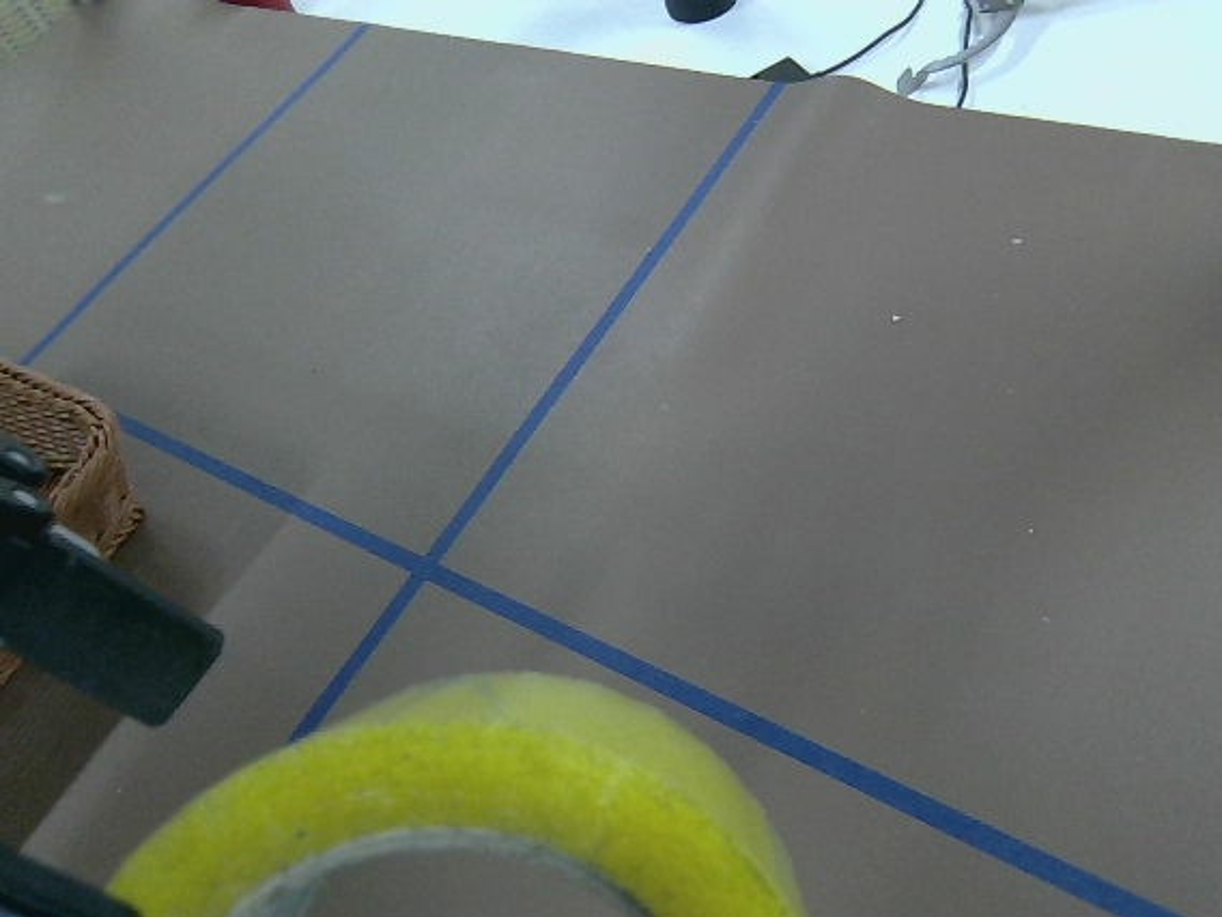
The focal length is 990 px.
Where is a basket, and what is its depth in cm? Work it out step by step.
Pixel: (59, 420)
Opposite edges: (24, 368), (128, 534)
Apparent size = √((128 - 24)² + (534 - 368)²) = 196 px
Physical size ≈ 11.6 cm
Distance = focal length × physical size / apparent size = 990 × 11.6 / 196 = 58.6 cm
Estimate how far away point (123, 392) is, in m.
0.66
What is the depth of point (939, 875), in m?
0.38
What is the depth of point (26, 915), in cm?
11.0
